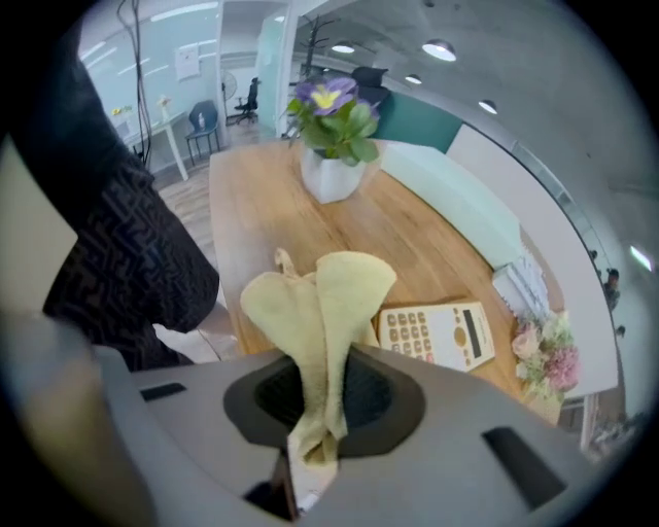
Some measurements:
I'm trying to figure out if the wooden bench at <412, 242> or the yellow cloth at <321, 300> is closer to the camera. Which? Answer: The yellow cloth
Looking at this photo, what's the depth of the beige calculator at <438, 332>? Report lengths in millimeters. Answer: About 130 millimeters
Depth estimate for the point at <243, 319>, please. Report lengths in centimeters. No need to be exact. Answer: About 13 centimeters
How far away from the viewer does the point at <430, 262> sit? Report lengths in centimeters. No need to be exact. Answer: About 19 centimeters
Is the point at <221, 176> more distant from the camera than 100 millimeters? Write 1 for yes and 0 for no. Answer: 1
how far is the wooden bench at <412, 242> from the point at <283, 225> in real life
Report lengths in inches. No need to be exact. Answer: About 7 inches
